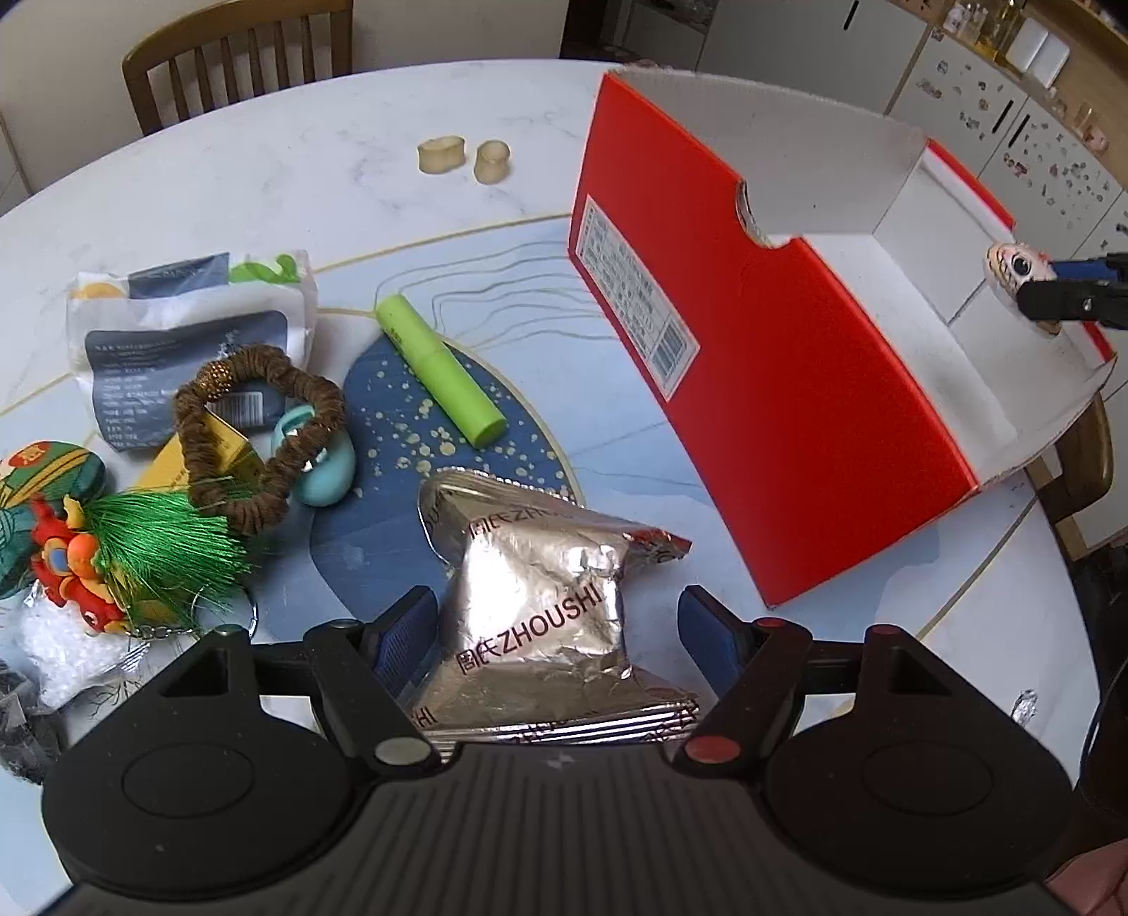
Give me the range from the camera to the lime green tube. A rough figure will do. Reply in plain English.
The range from the camera to the lime green tube is 0.20 m.
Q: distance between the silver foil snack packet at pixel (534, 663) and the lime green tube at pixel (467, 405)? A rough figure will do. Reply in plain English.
Measured point to point, the silver foil snack packet at pixel (534, 663) and the lime green tube at pixel (467, 405) are 0.11 m apart.
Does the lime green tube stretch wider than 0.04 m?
Nope.
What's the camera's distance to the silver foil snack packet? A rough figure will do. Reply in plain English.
The silver foil snack packet is at a depth of 0.13 m.
